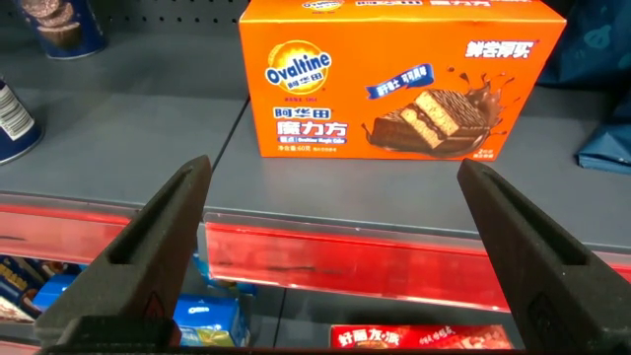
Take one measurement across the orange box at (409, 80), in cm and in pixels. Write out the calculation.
Real span ≈ 19.8 cm
Edges: (247, 80), (534, 80)
Apparent span = 534 − 247 = 287 px
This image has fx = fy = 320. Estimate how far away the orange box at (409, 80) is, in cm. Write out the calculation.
Distance = focal length × real span / apparent span = 320 × 19.8 / 287 = 22.1 cm
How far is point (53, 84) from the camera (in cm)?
35.9
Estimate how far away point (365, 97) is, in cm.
23.5
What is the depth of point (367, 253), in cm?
22.3
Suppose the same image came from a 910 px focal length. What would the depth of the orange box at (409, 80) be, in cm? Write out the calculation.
Distance = focal length × real span / apparent span = 910 × 19.8 / 287 = 62.8 cm
